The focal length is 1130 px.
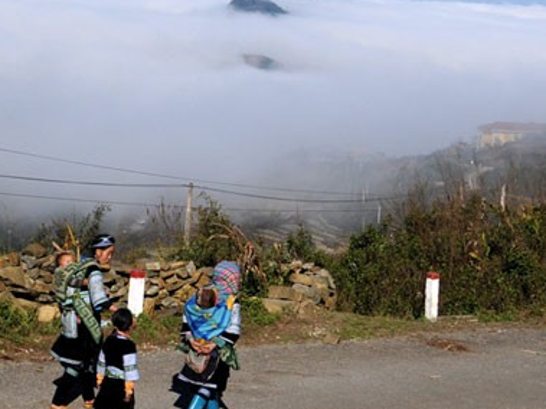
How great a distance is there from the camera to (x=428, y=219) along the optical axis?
71.4 feet

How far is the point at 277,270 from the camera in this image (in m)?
17.2

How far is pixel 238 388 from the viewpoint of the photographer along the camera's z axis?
11.3 metres

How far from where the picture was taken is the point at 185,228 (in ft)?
74.7

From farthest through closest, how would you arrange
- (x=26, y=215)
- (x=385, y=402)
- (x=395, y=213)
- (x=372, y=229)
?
(x=26, y=215) → (x=395, y=213) → (x=372, y=229) → (x=385, y=402)

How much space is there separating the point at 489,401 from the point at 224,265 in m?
3.56

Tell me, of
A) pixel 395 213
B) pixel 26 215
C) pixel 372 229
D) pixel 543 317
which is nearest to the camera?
pixel 543 317

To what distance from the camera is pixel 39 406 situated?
991cm

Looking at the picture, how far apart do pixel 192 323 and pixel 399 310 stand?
10.00 m

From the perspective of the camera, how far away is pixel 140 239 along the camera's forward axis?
111 ft

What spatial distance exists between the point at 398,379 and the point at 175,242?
26.6 ft

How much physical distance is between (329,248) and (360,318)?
12.2m

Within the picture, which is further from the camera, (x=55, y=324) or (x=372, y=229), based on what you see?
(x=372, y=229)

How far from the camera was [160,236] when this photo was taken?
2617cm

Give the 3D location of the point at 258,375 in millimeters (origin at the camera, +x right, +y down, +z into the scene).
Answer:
(-152, 1801, 11944)

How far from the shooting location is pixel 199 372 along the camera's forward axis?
9.51 meters

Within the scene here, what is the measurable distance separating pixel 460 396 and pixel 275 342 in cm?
287

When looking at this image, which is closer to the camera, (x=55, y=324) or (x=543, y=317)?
(x=55, y=324)

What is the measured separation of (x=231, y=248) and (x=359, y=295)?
128 inches

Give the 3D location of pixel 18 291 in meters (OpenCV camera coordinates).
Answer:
(-3.17, 1.08, 14.06)

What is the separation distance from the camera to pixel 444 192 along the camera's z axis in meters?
26.1

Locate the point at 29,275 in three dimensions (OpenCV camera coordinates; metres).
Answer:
(-3.10, 0.91, 14.42)
